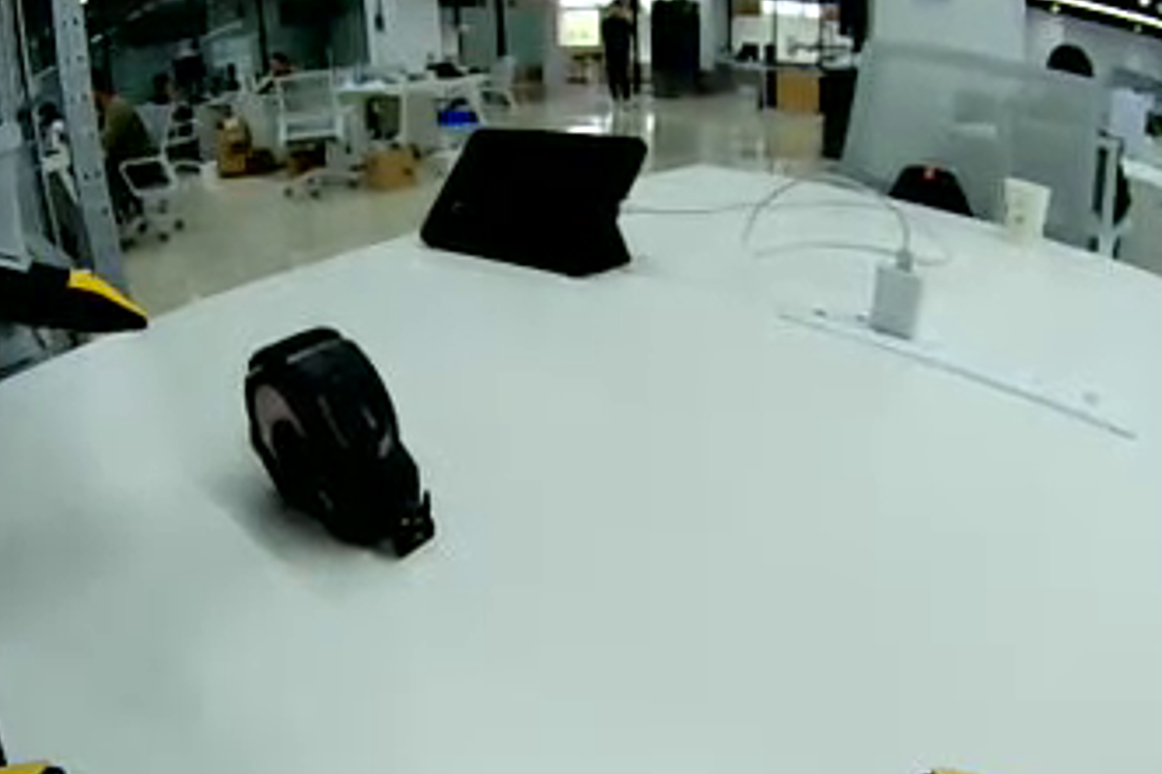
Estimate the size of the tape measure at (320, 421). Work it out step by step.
Physical size ~ 10.0 cm
Opposite edges: (289, 339), (370, 548)
Apparent size = sqrt((370 - 289)**2 + (548 - 339)**2) = 224 px
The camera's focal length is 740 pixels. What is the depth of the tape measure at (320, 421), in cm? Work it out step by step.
Depth = focal length * physical size / apparent size = 740 * 10.0 / 224 = 33.0 cm
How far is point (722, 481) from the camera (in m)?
0.355
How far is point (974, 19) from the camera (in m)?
3.963
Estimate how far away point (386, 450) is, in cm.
32.2
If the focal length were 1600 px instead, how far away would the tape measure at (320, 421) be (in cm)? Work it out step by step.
Depth = focal length * physical size / apparent size = 1600 * 10.0 / 224 = 71.4 cm
